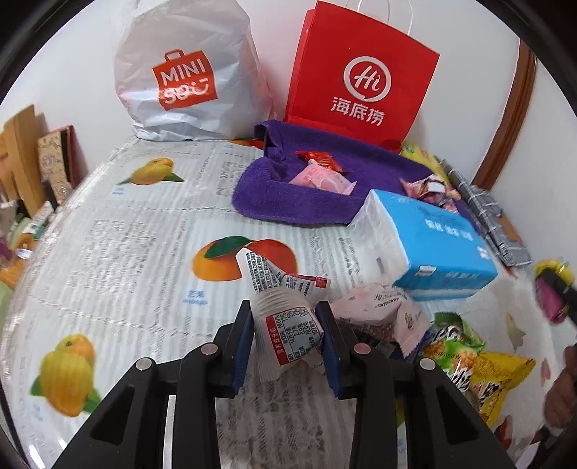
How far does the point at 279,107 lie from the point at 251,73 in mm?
157

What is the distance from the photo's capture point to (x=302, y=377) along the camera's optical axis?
121mm

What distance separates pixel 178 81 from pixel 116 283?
0.929ft

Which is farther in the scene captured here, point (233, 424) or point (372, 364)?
point (233, 424)

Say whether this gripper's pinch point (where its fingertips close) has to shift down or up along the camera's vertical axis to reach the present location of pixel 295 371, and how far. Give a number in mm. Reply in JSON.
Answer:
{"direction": "down", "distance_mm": 40}

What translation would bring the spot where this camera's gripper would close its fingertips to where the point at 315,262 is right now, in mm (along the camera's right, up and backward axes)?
(26, 25, -55)

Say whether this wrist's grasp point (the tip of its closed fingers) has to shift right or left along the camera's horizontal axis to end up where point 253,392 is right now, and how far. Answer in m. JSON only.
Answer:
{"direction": "left", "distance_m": 0.018}

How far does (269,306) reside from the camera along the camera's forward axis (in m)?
0.099

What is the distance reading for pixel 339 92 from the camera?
0.286 m

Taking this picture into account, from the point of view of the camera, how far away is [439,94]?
1.150 feet

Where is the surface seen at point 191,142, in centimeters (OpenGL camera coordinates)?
(-14.6, 17.0, -29.6)

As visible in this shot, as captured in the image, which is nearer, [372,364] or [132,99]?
[372,364]

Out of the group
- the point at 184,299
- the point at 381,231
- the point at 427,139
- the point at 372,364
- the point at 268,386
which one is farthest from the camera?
the point at 427,139

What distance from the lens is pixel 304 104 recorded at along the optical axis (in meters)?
0.306

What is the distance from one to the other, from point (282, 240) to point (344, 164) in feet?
0.683

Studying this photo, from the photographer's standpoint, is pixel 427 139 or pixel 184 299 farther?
pixel 427 139

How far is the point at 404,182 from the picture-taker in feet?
1.040

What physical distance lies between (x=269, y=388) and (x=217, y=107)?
33.7 centimetres

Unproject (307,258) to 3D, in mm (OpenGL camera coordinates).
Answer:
(19, -7, -187)

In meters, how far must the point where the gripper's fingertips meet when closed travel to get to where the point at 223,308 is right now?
0.043

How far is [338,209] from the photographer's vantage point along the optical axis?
202mm

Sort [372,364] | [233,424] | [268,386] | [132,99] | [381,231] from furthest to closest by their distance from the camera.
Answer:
[132,99] → [381,231] → [268,386] → [233,424] → [372,364]

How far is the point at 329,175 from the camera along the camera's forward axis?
0.736 feet

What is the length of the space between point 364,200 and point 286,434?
0.656ft

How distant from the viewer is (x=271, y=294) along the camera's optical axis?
0.103 metres

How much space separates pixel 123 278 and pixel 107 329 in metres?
0.043

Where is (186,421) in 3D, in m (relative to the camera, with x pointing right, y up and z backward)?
(-0.027, -0.047, -0.043)
